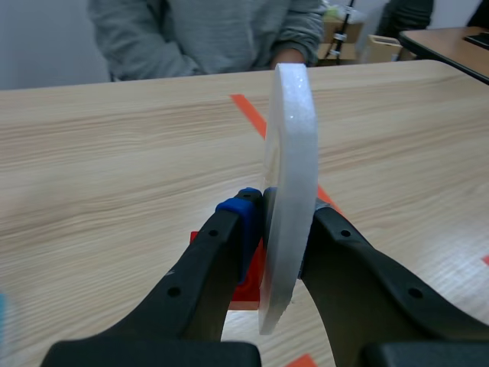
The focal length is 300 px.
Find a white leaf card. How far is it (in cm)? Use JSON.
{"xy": [295, 154], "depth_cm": 9.3}
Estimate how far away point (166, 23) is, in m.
0.604
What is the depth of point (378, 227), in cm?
28.4
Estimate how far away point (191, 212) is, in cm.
26.3
